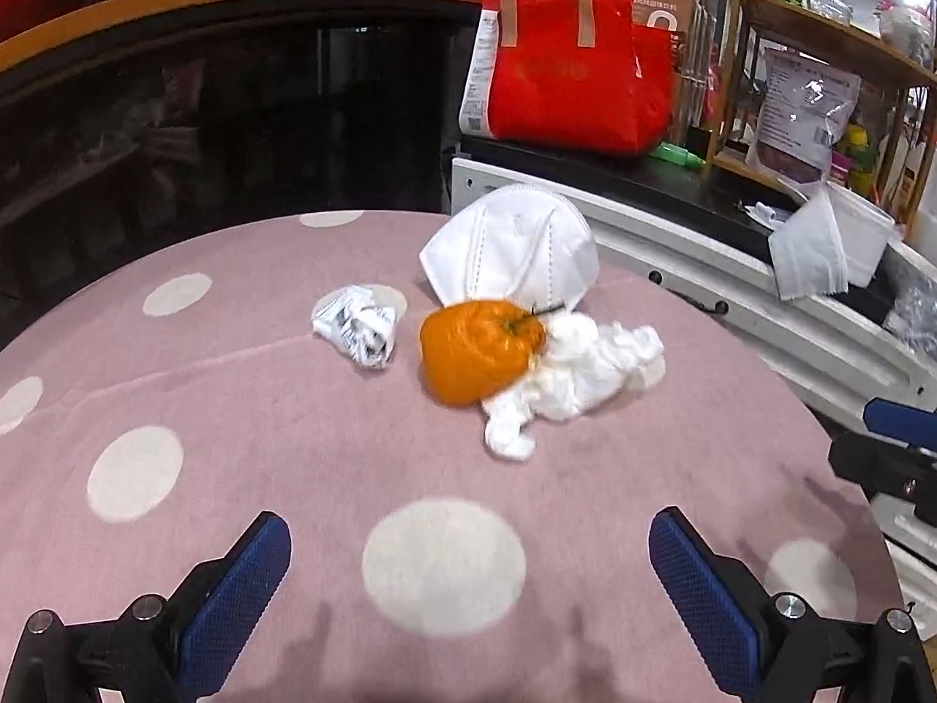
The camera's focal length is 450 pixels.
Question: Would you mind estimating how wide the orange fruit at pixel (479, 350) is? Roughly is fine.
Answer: 0.07 m

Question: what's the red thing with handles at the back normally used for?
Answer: carrying stuff around

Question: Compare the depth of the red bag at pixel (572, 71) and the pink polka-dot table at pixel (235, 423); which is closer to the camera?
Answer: The pink polka-dot table

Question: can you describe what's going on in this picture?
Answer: a robot gripper is reaching over a round table with a pink polka-dot cloth, where a few small things sit together, including an orange fruit and some crumpled white stuff. behind the table there's a dark surface with a bright bag on it and a cluttered shelf off to the right.

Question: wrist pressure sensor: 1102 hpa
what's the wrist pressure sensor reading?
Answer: 1102 hpa

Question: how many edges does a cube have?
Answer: 12 edges

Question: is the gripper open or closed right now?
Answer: it's open

